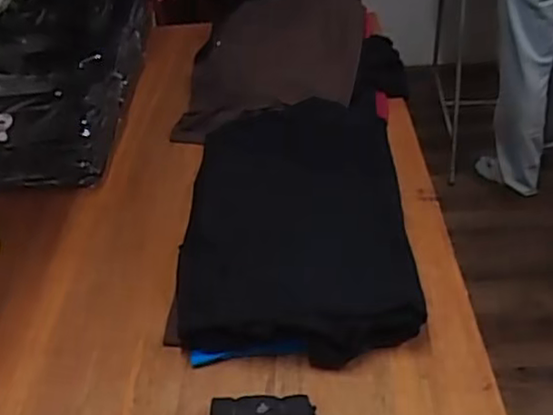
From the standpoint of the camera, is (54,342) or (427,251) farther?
(427,251)

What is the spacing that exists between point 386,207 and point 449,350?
0.825 ft

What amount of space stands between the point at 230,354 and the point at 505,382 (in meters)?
1.124

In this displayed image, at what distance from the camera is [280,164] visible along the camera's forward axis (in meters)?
1.259

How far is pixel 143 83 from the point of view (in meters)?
1.471

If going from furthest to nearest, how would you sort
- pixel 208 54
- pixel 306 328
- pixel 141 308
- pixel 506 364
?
pixel 506 364 > pixel 208 54 > pixel 141 308 > pixel 306 328

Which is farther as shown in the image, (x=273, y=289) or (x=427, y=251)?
(x=427, y=251)

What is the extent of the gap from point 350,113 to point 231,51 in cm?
34.9

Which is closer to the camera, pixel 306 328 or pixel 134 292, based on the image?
pixel 306 328

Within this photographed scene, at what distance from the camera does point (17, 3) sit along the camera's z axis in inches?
58.33

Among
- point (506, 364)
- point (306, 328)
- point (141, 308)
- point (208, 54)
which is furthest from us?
point (506, 364)

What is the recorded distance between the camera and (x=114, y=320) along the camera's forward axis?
95.6 cm

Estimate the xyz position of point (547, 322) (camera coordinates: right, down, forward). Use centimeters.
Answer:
(79.1, 33.8, 192.1)

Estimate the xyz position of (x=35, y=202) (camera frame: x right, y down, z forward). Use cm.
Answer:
(-43.4, -1.0, 116.6)

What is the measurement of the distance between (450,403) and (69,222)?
26.64 inches

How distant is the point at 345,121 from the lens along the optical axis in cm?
127.5

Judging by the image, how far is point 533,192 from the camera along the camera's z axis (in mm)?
2360

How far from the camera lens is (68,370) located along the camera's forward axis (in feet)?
2.927

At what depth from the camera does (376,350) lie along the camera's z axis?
88.2 cm

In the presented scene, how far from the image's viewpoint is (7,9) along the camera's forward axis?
1449 millimetres

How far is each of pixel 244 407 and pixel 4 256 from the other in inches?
20.17

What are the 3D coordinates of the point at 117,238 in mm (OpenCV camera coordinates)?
(-266, 52, 1085)

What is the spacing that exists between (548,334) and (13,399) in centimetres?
152.6
